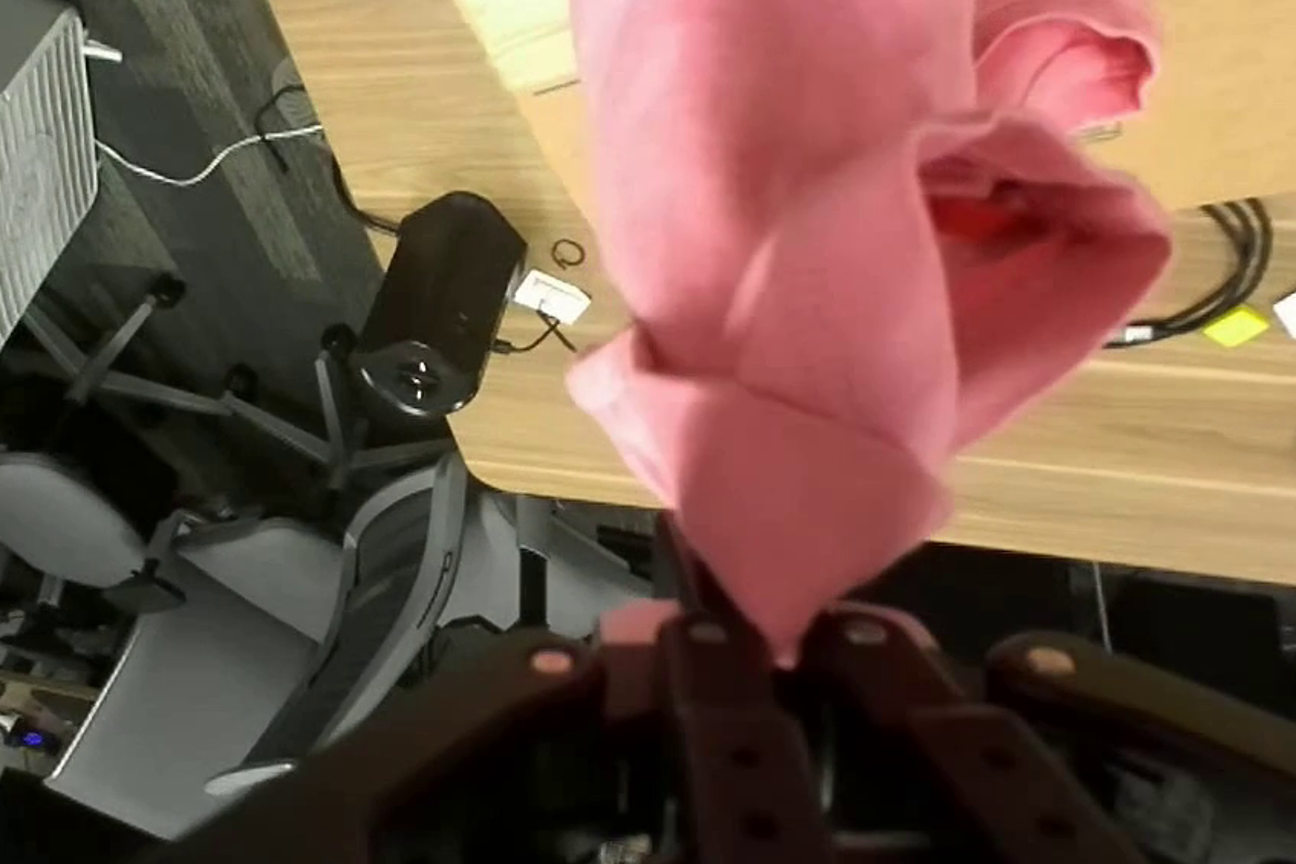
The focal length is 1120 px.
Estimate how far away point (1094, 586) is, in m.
2.47
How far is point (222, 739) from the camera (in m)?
2.43
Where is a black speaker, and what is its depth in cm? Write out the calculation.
Pixel: (423, 352)
Endpoints: (401, 409), (479, 196)
Span in the image = √((479 − 401)² + (409 − 196)²) = 227 px
Actual span ≈ 19.6 cm
Distance = focal length × actual span / span in the image = 1120 × 19.6 / 227 = 96.7 cm
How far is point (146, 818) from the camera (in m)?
2.32
